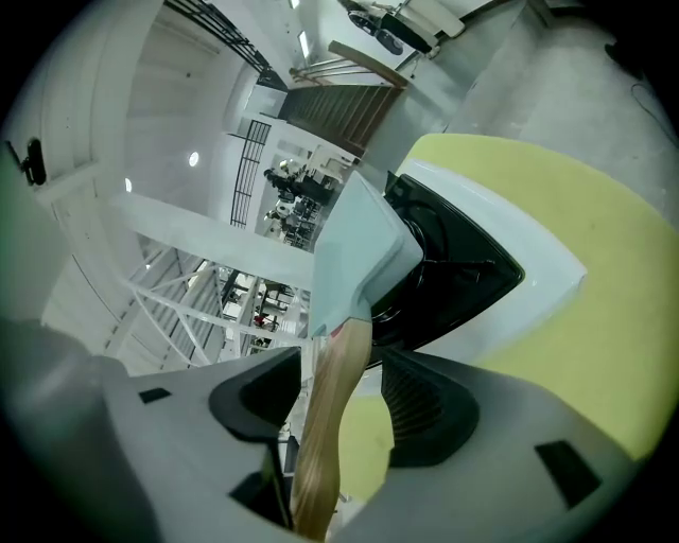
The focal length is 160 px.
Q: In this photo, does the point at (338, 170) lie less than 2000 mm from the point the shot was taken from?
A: Nope
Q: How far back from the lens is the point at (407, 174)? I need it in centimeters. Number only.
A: 20.6
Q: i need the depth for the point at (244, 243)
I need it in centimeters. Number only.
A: 112.0
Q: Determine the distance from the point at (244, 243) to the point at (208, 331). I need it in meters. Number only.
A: 1.215
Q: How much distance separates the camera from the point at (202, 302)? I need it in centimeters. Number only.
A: 118.7
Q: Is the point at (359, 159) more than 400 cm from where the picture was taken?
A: Nope
